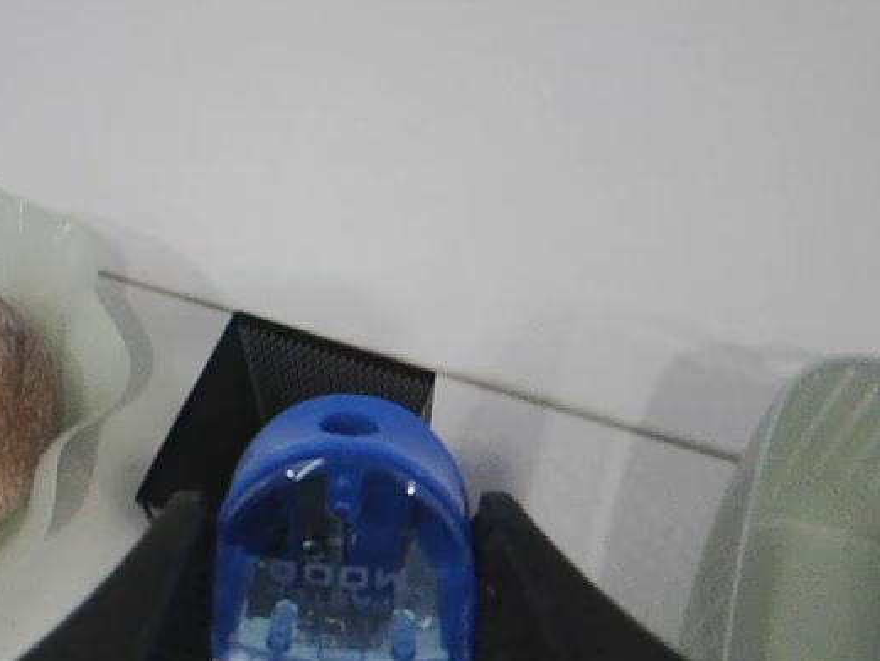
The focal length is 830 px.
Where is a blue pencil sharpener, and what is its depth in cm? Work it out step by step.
Position in the image: (346, 584)
Opposite edges: (217, 536), (471, 551)
Size in the image = √((471 − 217)² + (551 − 536)²) = 254 px
Real size ≈ 3.2 cm
Depth = focal length × real size ÷ size in the image = 830 × 3.2 ÷ 254 = 10.5 cm
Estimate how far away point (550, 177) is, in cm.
45.1
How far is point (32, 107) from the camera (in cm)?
49.7
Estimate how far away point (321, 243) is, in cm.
43.3
